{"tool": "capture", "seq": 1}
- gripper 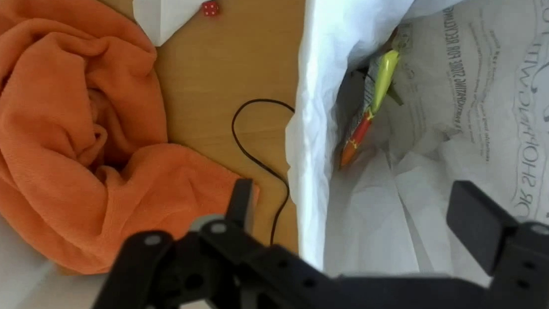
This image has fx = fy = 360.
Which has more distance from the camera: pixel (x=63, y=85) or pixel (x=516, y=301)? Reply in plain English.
pixel (x=63, y=85)
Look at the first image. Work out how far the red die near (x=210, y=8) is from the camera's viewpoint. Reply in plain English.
The camera is 418 millimetres from the red die near (x=210, y=8).
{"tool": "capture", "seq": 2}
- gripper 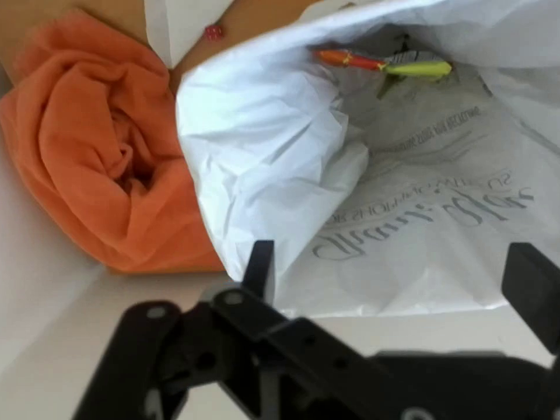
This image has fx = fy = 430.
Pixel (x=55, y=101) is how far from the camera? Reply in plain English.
The depth is 543 millimetres.
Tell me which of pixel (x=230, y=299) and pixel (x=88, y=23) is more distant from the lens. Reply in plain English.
Pixel (x=88, y=23).
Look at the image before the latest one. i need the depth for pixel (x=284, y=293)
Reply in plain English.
Maybe 81 millimetres.
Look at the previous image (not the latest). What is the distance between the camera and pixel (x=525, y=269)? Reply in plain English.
88 millimetres from the camera.
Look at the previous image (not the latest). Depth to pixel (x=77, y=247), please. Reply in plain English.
It's about 394 millimetres away.
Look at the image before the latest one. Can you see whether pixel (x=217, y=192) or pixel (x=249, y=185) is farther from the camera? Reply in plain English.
Pixel (x=217, y=192) sits farther back.
